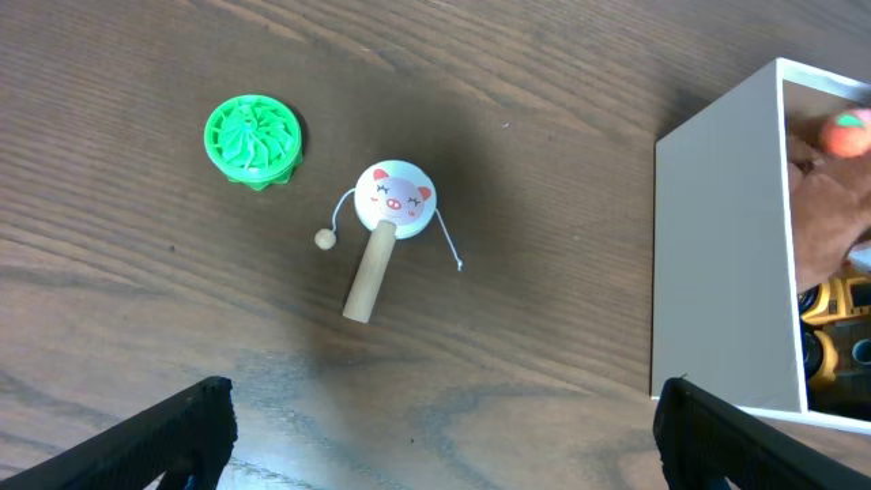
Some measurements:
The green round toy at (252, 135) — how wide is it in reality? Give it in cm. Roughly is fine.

About 5cm across.

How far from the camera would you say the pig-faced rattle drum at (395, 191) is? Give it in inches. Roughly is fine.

About 11in.

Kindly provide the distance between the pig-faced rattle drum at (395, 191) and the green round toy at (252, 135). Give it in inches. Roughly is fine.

About 3in, straight-line.

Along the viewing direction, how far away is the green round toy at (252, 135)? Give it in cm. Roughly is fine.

It's about 24cm away.

